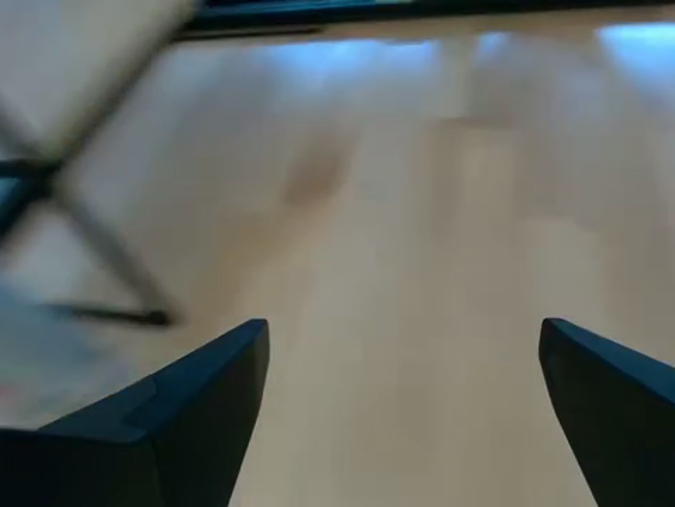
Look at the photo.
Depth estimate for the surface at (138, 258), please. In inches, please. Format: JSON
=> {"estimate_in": 14.0}
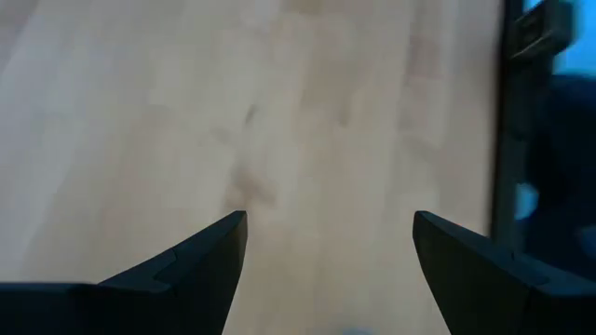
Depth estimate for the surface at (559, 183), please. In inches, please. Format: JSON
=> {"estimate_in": 10.7}
